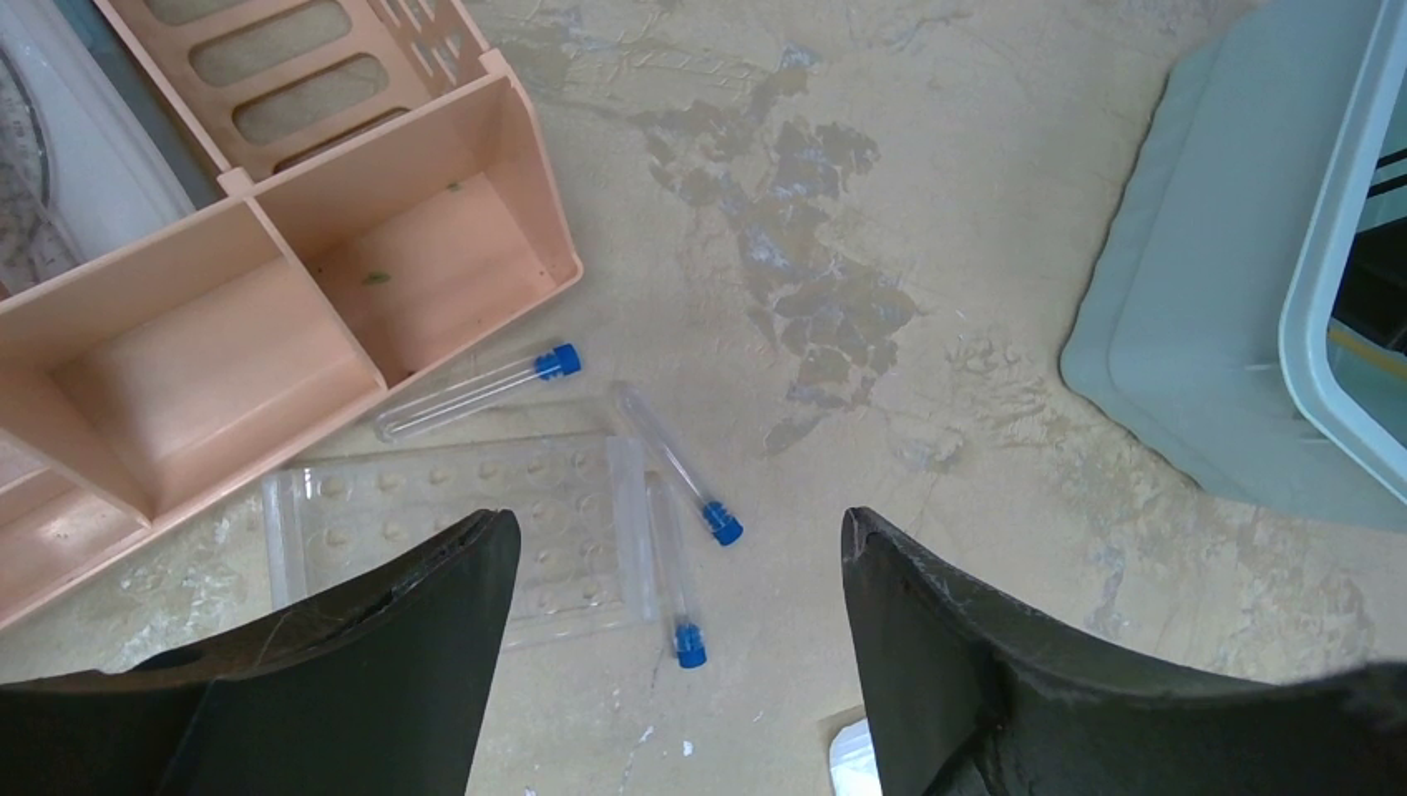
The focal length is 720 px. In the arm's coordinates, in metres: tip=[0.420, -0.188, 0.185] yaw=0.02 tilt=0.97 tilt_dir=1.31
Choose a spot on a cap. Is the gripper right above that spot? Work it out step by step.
Cap: at (559, 364)
Going straight down, the gripper lands at: (546, 494)
Error right in the image ≈ 0.002 m
Error up in the image ≈ 0.055 m
Image right, in the arm's axes = (cos(yaw), sin(yaw)) = (cos(0.02), sin(0.02)) = (1.000, 0.020)
Image up, in the arm's axes = (-sin(yaw), cos(yaw)) = (-0.020, 1.000)
Move = error right * image right + error up * image up = 0.002 * (1.000, 0.020) + 0.055 * (-0.020, 1.000) = (0.001, 0.055) m
Target = tip + move = (0.420, -0.188) + (0.001, 0.055) = (0.421, -0.133) m
Length of the move = sqrt(0.001^2 + 0.055^2) = 0.055 m
Lined up (within 0.02 m)? 0.055 >= 0.02, so no
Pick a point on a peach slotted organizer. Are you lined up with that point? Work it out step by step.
Peach slotted organizer: at (213, 344)
Going straight down, the gripper lands at: (546, 494)
Error right in the image ≈ -0.116 m
Error up in the image ≈ 0.051 m
Image right, in the arm's axes = (cos(yaw), sin(yaw)) = (cos(0.02), sin(0.02)) = (1.000, 0.020)
Image up, in the arm's axes = (-sin(yaw), cos(yaw)) = (-0.020, 1.000)
Move = error right * image right + error up * image up = -0.116 * (1.000, 0.020) + 0.051 * (-0.020, 1.000) = (-0.117, 0.049) m
Target = tip + move = (0.420, -0.188) + (-0.117, 0.049) = (0.303, -0.139) m
Length of the move = sqrt((-0.117)^2 + 0.049^2) = 0.127 m
Lined up (within 0.02 m)? 0.127 >= 0.02, so no
